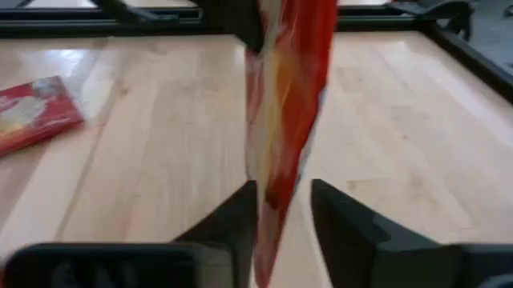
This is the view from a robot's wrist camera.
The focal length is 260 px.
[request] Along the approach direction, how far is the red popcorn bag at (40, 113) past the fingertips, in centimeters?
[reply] approximately 16.2 centimeters
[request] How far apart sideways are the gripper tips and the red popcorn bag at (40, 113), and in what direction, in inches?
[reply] left by 9.2 inches
